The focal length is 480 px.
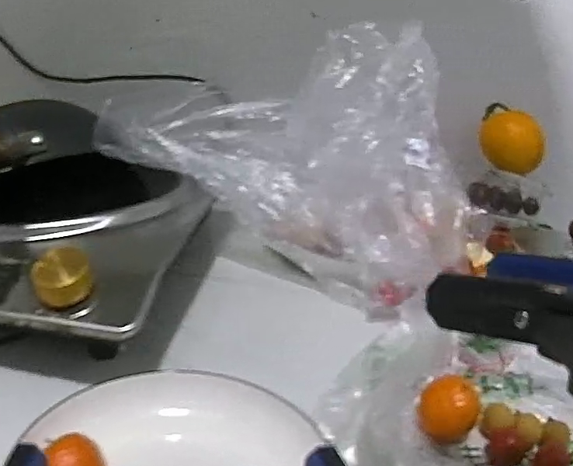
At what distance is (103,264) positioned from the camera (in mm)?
321

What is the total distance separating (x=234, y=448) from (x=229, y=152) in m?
0.348

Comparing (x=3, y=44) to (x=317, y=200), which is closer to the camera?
(x=317, y=200)

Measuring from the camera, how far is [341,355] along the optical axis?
0.381 metres

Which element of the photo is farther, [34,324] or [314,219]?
[314,219]

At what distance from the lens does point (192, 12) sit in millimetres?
658

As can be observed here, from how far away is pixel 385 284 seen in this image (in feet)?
1.466

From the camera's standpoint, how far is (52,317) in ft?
0.905

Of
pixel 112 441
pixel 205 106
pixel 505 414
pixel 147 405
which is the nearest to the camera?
pixel 112 441

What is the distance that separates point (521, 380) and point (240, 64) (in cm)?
55.9

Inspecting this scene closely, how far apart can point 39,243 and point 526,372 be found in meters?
0.410

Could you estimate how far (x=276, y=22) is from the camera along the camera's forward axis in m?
0.669

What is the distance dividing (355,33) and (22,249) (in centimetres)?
41.4

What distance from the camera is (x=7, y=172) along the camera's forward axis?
42.7cm

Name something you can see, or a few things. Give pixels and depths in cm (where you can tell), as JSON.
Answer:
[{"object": "crumpled clear bag", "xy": [338, 160]}, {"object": "white plate", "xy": [222, 455], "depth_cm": 25.3}, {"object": "stacked orange", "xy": [511, 138], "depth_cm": 59.6}, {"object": "wok", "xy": [58, 193], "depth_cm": 41.1}]

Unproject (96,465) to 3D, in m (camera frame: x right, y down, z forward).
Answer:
(-0.091, 0.113, 0.200)

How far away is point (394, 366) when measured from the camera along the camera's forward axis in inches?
12.83

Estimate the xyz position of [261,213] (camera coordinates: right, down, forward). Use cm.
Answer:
(-2.5, -1.9, 48.4)
